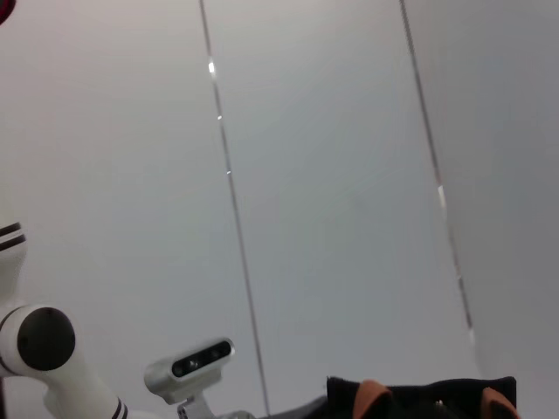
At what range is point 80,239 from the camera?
861 millimetres

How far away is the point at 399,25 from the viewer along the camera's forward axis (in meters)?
1.029

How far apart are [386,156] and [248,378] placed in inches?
18.62

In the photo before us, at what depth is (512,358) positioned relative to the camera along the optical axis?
34.89 inches

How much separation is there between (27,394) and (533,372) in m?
0.788

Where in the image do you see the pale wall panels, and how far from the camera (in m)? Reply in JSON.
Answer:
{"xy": [332, 175], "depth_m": 0.972}

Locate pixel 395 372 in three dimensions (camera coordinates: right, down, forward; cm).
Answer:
(19.7, 29.1, 95.6)

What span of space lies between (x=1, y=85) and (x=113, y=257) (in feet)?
1.091

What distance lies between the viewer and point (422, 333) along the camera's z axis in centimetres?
97.6

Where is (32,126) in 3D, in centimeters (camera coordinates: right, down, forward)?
(-41.0, -13.8, 86.7)

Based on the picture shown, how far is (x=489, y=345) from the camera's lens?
37.02 inches

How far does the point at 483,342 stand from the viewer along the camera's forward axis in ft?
3.137

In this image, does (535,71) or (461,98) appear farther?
(461,98)

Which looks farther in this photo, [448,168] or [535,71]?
[448,168]

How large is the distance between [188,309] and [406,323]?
15.57 inches

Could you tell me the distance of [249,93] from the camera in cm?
95.4

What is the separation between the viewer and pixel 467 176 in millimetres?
938
